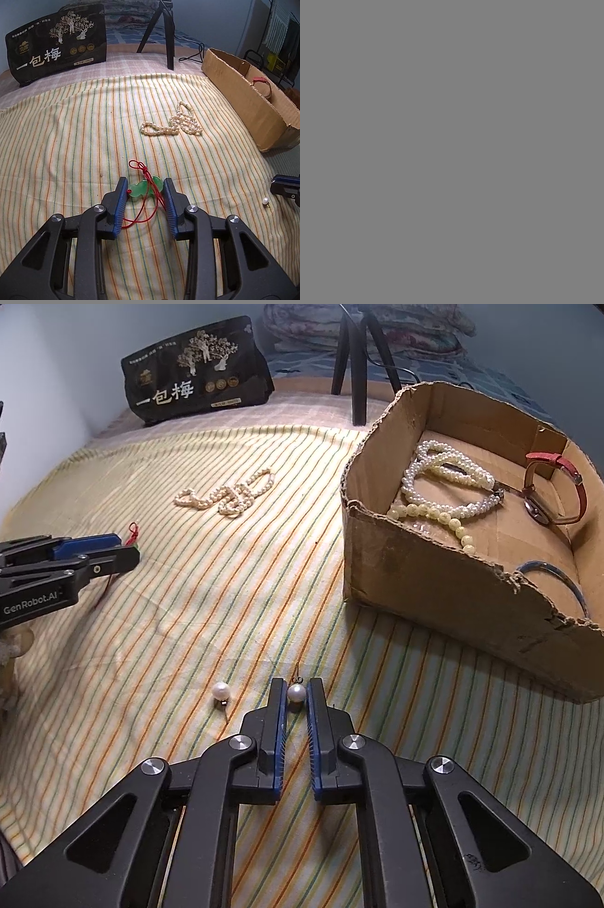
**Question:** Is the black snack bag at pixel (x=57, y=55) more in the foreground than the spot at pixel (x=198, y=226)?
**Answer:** No

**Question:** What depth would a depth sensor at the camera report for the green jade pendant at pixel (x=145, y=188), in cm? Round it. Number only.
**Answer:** 12

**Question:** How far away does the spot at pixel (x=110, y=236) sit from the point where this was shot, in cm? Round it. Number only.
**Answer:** 7

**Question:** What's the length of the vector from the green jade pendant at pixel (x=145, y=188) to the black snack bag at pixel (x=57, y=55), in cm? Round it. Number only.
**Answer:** 32

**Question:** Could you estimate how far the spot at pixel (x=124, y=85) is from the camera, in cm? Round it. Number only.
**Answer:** 21

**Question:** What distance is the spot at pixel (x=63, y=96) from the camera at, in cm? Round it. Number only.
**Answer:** 18

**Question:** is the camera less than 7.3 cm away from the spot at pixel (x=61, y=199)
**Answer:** No

